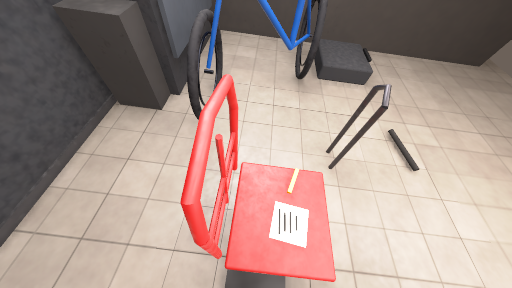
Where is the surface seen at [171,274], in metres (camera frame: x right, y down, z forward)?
(-0.519, 0.801, 1.125)

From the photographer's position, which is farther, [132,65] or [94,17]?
[132,65]

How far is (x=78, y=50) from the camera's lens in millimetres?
1458

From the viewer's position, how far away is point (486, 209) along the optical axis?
5.139ft

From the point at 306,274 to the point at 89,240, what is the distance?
1.357m

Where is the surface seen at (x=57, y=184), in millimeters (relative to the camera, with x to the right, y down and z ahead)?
(-1484, 303, 1369)

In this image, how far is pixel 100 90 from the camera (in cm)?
170.8

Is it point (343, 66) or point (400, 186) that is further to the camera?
point (343, 66)

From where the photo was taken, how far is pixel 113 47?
137.5 cm

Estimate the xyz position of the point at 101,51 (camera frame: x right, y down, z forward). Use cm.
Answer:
(-119.1, -71.3, 141.2)

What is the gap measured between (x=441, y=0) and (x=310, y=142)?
9.030 ft

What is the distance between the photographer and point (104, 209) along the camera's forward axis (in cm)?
130.0

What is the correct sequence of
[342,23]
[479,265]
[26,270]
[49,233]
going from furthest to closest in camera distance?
[342,23] → [479,265] → [49,233] → [26,270]

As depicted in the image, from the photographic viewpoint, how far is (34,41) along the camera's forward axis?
1174 mm

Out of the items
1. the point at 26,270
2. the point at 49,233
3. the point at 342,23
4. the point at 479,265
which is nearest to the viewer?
the point at 26,270

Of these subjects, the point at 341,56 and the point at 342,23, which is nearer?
the point at 341,56

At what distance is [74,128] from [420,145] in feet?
10.664

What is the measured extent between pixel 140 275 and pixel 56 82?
1469 millimetres

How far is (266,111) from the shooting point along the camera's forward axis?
2.007m

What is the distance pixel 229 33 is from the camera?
294.5 cm

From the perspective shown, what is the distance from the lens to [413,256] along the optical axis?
130.4 centimetres

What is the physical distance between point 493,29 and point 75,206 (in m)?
5.288

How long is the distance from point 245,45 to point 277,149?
1.899 metres
